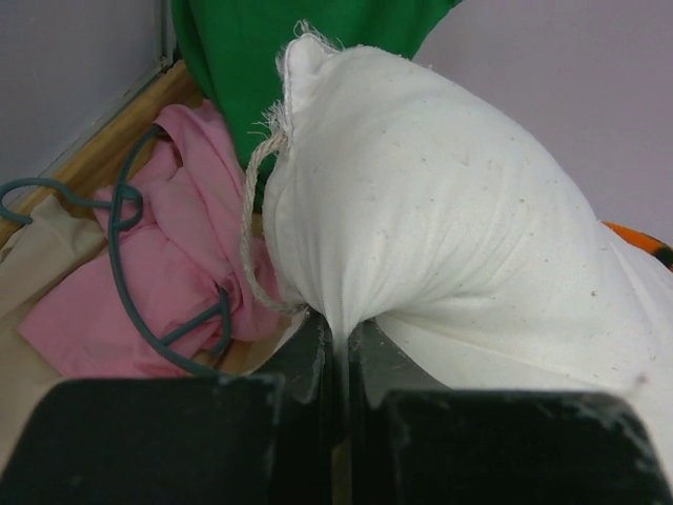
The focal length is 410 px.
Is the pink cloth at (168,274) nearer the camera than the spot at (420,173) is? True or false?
false
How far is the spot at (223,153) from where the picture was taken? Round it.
41cm
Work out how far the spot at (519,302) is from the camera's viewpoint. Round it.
13cm
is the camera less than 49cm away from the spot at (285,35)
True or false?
true
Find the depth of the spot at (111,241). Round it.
34cm
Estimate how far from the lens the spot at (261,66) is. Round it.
37cm
